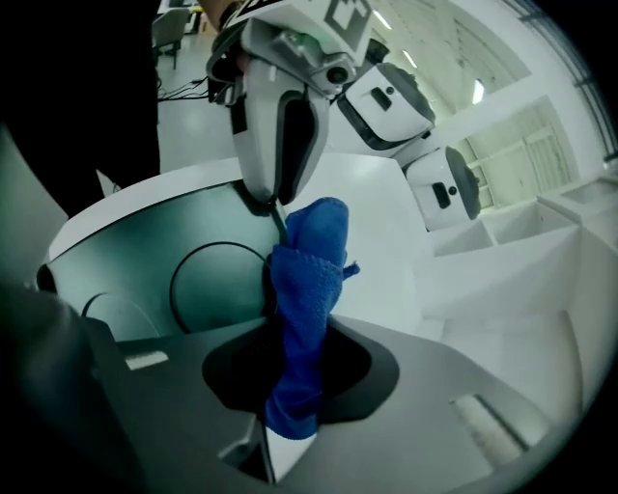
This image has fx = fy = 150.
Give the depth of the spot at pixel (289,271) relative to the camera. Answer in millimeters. roughly 92 mm
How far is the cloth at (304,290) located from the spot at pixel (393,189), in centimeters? roughly 51.5 cm
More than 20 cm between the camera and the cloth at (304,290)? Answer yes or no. no
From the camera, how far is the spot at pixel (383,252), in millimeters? roughly 328 mm
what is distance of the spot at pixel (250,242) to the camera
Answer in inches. roughly 4.5 in
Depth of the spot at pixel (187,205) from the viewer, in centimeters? roughly 9.3 cm
